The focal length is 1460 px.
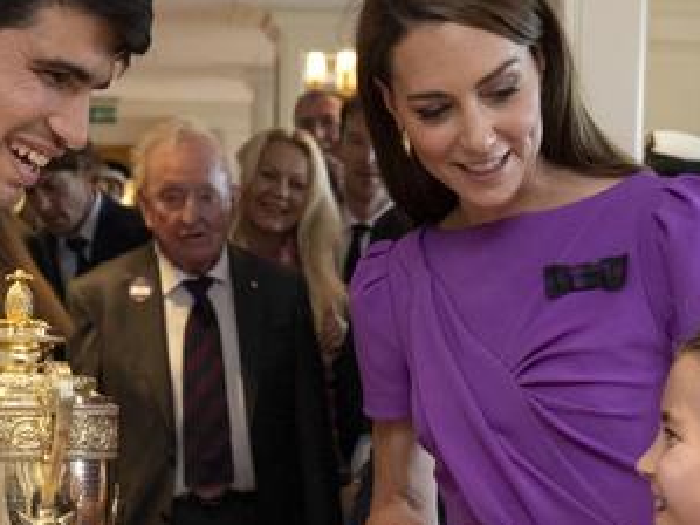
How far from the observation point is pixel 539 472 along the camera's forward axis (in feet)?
5.38

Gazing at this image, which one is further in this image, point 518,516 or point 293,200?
point 293,200

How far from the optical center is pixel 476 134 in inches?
63.8

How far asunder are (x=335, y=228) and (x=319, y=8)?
4.06 meters

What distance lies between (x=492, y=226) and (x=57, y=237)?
112 inches

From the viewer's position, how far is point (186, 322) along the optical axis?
3.35 metres

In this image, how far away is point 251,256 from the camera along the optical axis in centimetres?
350

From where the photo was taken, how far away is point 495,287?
1.71 metres

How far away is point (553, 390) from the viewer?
5.35 feet

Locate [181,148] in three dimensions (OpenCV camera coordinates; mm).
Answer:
(-404, -272, 3489)

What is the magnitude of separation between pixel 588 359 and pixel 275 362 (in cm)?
179

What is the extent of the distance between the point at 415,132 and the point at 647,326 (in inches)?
13.3

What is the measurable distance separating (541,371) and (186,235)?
5.95ft

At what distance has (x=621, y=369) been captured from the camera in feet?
5.35

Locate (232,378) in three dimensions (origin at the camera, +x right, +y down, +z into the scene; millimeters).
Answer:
(-268, 265, 3332)

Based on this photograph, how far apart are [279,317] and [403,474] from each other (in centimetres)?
155

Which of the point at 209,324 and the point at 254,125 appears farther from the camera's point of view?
the point at 254,125

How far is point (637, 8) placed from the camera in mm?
2186

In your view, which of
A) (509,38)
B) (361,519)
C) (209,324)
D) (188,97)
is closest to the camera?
(509,38)

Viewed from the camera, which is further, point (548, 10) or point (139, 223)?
point (139, 223)

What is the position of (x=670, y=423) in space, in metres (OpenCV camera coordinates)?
(0.33, 0.16, 1.51)

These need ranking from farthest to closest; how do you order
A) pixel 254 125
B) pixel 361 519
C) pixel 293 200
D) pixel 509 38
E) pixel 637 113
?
pixel 254 125 > pixel 293 200 > pixel 361 519 > pixel 637 113 > pixel 509 38

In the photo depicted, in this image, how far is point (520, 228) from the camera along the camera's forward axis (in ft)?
5.62
